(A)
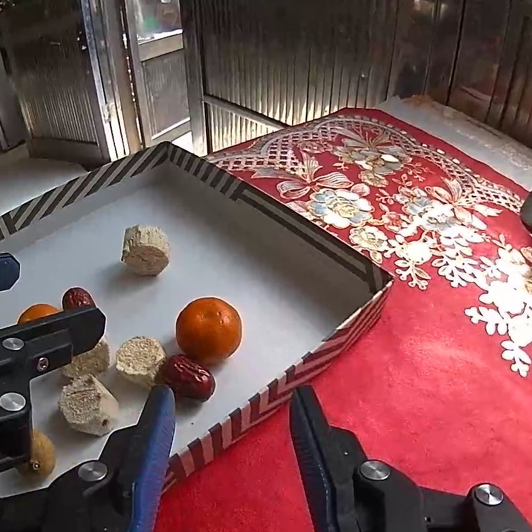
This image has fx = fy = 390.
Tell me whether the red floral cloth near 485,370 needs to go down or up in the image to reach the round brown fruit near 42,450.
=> Down.
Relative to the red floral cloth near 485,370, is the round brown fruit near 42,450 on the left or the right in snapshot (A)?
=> Left.
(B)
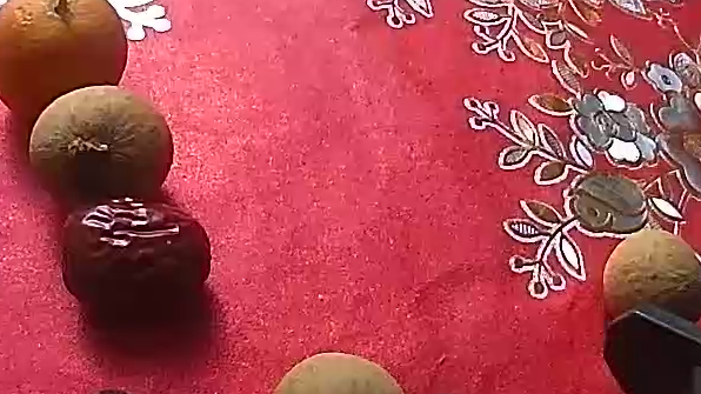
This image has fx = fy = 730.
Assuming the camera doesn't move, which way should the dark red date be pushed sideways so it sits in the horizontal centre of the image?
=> Right.
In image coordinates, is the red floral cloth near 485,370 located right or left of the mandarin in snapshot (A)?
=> Right.
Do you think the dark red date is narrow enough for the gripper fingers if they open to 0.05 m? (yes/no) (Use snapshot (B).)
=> Yes.
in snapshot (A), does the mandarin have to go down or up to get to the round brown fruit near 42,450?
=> Down.
